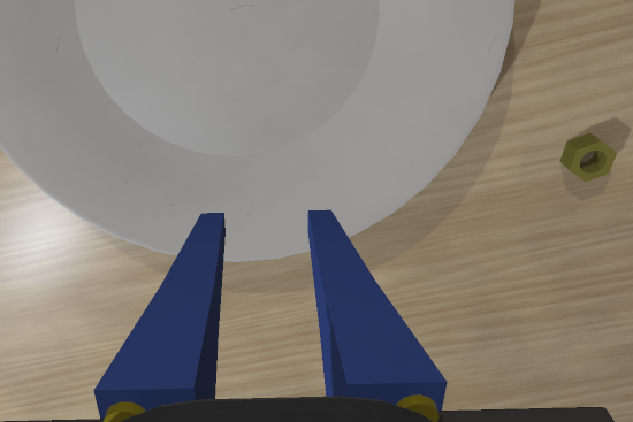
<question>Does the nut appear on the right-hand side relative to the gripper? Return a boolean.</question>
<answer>True</answer>
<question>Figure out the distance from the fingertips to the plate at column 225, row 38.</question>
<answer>Around 5.2 inches.</answer>
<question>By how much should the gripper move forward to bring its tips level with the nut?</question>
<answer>Around 4.9 inches.</answer>
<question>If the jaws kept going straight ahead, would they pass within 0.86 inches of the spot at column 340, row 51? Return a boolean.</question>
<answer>False</answer>
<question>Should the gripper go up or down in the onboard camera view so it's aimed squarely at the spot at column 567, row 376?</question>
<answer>Down.</answer>
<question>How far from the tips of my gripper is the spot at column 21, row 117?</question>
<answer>Around 6.4 inches.</answer>
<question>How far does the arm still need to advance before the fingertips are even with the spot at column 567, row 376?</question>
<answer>Around 4.9 inches.</answer>
